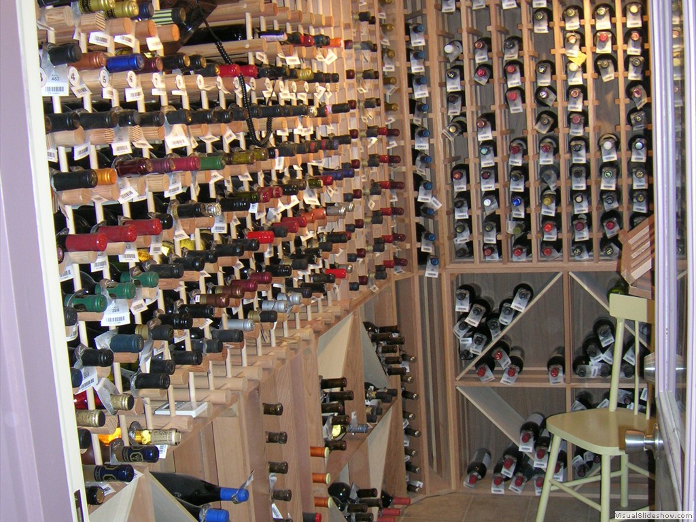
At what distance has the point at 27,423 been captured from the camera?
0.72 m

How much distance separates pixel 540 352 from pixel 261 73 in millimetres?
2188

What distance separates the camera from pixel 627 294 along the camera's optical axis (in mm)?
2639

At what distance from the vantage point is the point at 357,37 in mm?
2656

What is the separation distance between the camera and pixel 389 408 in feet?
9.23

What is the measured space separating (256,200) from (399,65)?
1545mm

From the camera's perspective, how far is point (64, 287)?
1354mm

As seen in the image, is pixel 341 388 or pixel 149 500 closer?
pixel 149 500

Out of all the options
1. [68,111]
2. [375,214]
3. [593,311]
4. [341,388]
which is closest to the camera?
[68,111]

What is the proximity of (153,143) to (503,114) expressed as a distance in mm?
1962

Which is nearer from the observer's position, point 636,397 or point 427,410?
point 636,397

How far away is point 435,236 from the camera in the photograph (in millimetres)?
3119

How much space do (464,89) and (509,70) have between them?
21 cm

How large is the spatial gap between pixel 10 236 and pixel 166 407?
0.77 metres

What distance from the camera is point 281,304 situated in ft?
5.93

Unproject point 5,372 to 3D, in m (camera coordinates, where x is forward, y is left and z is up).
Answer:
(0.70, 0.34, -0.11)

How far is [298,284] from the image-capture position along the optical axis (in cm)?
208

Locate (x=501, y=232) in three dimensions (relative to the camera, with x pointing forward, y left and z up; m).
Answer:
(3.05, -0.67, 0.12)

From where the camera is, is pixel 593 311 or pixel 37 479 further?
pixel 593 311

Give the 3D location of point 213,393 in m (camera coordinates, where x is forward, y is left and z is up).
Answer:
(1.48, 0.28, -0.28)

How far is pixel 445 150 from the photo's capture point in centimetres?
322

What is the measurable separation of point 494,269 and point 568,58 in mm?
928

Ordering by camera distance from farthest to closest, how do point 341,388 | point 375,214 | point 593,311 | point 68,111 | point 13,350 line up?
point 593,311
point 375,214
point 341,388
point 68,111
point 13,350
